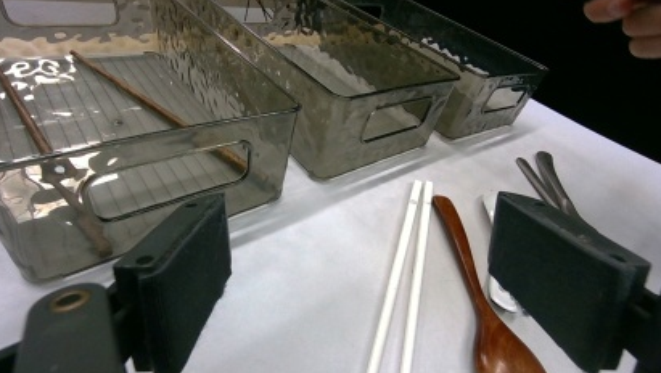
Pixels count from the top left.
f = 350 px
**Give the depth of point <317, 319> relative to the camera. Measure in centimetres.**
19.1 cm

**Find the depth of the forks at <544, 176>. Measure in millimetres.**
364 mm

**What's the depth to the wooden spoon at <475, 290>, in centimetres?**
22.3 cm

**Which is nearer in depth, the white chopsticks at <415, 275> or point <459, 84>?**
the white chopsticks at <415, 275>

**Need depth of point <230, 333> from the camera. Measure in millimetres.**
175 mm

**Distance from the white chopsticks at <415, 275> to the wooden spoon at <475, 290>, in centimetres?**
3.9 cm

